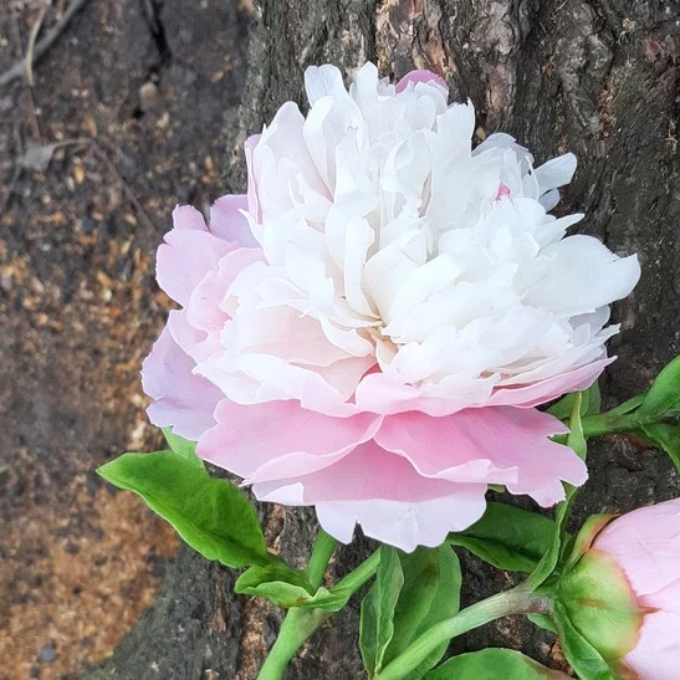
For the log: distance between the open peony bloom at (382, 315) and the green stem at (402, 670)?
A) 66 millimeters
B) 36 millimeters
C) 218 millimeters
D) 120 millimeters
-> D) 120 millimeters
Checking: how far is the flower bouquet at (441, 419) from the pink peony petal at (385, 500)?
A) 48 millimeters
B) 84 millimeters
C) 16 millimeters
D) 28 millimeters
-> D) 28 millimeters
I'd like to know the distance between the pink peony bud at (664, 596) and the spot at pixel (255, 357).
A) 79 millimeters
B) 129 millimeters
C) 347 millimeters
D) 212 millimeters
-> B) 129 millimeters
